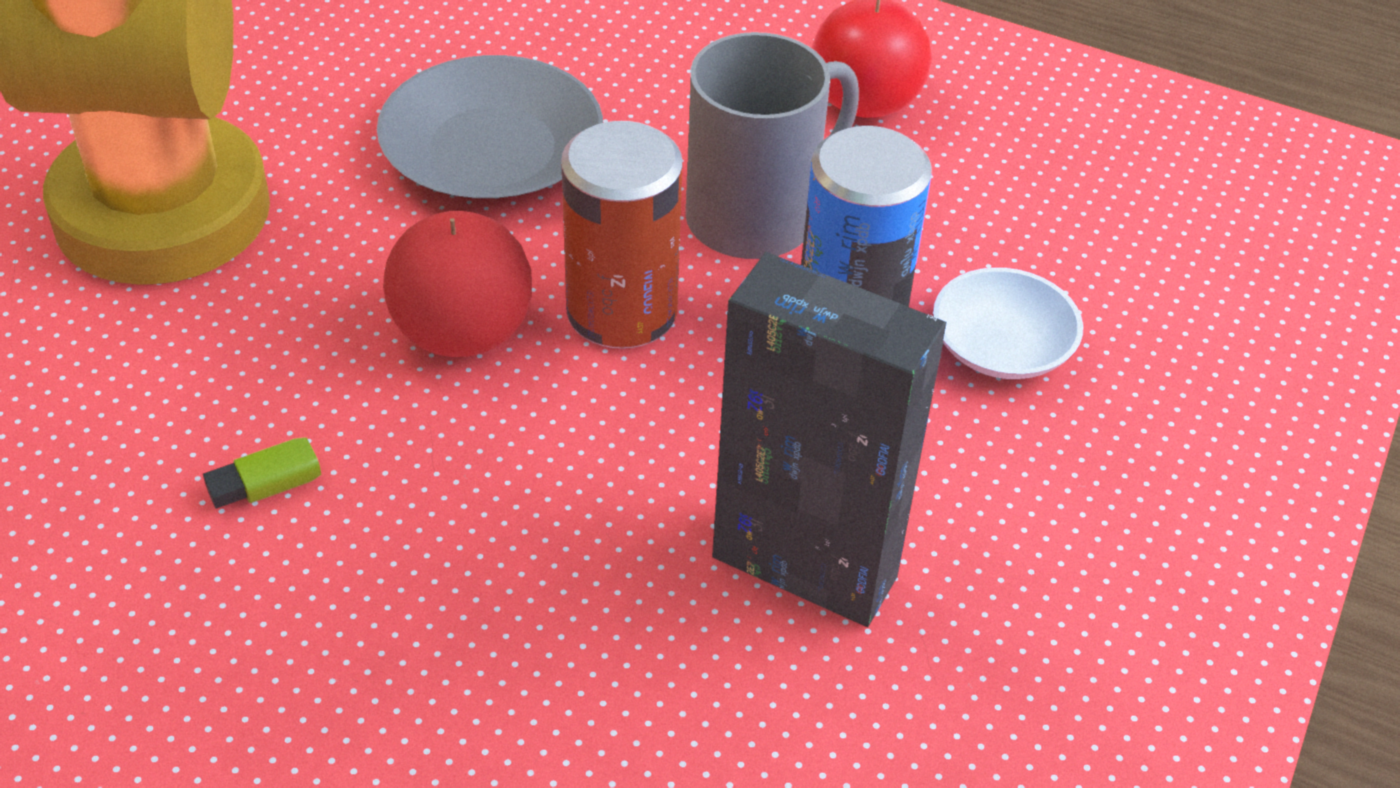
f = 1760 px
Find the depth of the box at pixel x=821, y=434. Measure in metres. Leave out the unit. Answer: 0.818
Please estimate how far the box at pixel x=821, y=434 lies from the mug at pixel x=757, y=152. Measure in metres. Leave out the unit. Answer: 0.261
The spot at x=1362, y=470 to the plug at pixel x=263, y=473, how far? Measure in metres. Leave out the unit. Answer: 0.604
